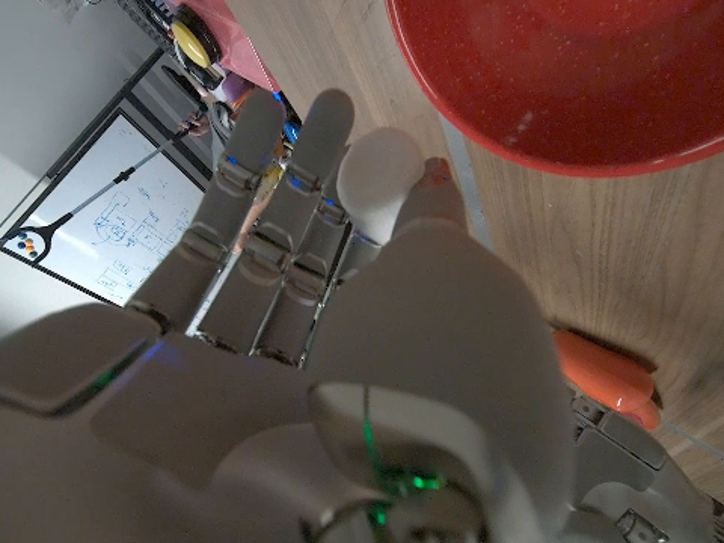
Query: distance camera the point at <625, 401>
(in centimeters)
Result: 39.3 cm.
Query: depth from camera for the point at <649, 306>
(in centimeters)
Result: 32.5 cm.
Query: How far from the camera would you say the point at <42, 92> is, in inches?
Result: 56.3 in.
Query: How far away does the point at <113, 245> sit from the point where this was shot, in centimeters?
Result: 162.2 cm.
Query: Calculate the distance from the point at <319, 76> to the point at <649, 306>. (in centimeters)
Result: 38.1 cm.
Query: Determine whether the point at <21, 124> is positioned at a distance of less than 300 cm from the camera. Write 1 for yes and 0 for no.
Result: 1
